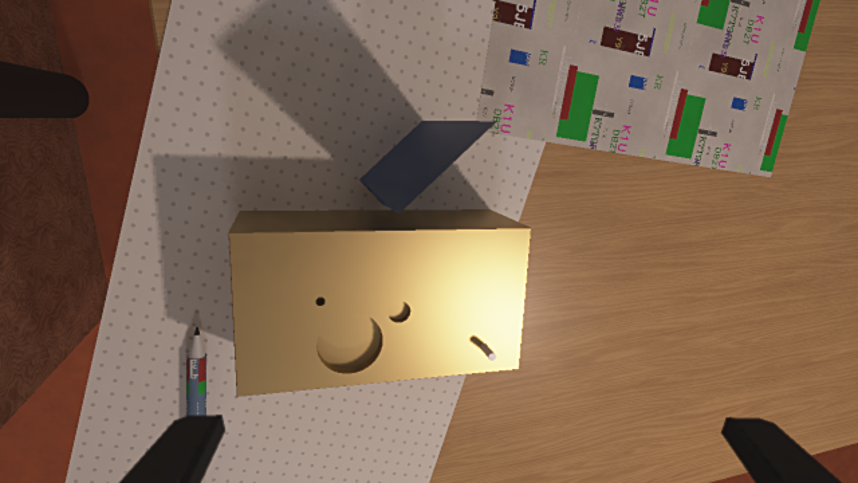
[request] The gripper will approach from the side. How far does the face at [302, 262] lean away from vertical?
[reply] 90°
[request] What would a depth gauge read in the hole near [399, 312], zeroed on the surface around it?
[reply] 0.006 m
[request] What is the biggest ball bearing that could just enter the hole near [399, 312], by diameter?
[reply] 0.015 m
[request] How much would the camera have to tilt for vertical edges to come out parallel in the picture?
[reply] 69°
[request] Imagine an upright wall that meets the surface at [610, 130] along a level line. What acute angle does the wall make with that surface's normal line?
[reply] 0°
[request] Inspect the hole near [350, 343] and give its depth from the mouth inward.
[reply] 0.008 m
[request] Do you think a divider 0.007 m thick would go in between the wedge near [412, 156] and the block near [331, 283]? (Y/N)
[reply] N
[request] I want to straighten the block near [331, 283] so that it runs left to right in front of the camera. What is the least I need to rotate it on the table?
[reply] 2°
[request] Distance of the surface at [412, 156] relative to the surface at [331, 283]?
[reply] 0.091 m
